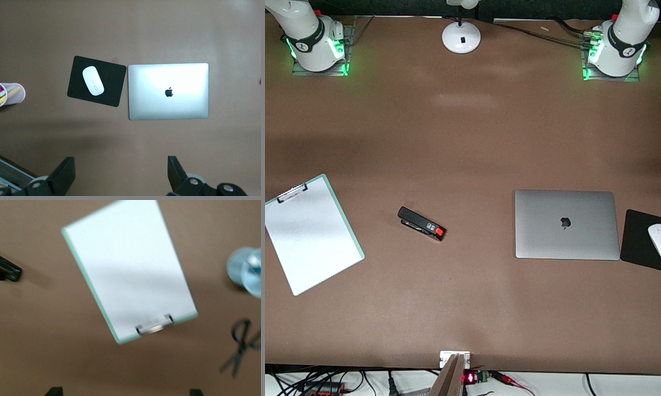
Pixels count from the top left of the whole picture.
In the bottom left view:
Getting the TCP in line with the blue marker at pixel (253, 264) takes 21cm to the right and 13cm up.
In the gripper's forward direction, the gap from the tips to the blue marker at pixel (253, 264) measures 23cm.
